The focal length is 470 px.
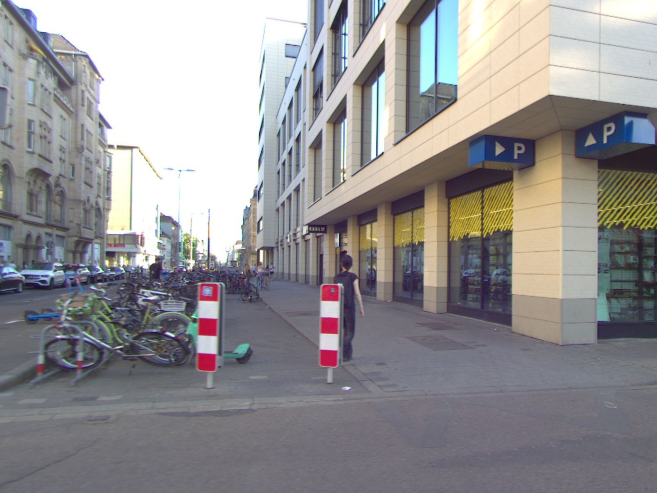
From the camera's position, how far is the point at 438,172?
12.9 metres

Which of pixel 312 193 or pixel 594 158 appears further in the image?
pixel 312 193

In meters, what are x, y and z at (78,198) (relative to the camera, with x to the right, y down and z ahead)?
(-27.88, -5.12, 54.41)

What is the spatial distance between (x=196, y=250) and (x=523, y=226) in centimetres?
7109

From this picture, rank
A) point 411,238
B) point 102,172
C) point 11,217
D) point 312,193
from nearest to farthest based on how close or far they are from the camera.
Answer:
point 411,238
point 312,193
point 11,217
point 102,172

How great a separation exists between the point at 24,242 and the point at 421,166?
42.3 m

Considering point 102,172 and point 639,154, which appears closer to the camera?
point 639,154

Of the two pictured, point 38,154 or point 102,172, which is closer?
point 38,154

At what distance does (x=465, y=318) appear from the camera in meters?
11.4

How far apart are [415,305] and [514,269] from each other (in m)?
5.53

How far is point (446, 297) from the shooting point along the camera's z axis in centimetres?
1333

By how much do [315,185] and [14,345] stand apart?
21406mm

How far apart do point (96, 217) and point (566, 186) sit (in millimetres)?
70383

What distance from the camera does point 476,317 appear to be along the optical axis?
11.4 meters

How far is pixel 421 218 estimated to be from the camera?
47.0 ft

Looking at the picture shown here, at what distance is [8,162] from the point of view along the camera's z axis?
39806mm

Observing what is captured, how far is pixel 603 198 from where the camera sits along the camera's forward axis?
9.15 meters

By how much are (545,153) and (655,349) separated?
12.5 feet

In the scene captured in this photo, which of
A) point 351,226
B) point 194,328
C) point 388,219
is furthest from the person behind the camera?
point 351,226

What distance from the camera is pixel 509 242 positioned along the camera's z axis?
380 inches

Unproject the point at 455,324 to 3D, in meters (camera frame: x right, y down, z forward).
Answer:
(2.94, 1.72, 10.55)

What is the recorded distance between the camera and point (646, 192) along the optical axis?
30.5 feet

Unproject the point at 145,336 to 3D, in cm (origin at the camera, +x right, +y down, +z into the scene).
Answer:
(-230, 110, 605)
